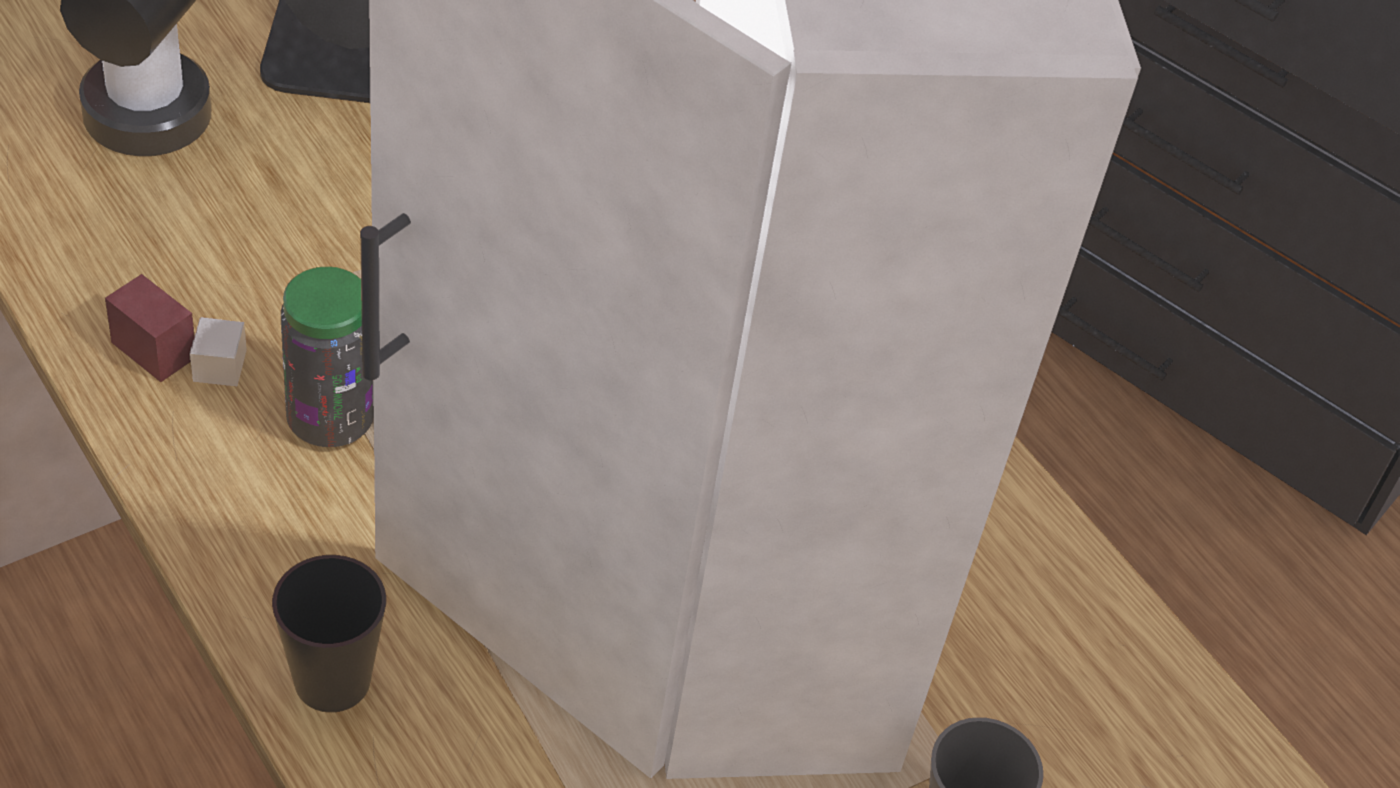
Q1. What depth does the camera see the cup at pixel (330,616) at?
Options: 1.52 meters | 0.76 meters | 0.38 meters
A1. 1.52 meters

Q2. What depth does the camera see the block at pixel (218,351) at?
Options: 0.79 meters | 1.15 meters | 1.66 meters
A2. 1.66 meters

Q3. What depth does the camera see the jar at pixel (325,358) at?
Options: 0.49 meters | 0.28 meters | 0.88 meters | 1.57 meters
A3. 1.57 meters

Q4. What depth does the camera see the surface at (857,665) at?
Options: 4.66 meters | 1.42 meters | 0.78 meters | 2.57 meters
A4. 1.42 meters

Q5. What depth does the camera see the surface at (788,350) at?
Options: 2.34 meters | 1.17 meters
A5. 1.17 meters

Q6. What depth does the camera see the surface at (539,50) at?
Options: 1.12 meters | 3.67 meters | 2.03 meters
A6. 1.12 meters

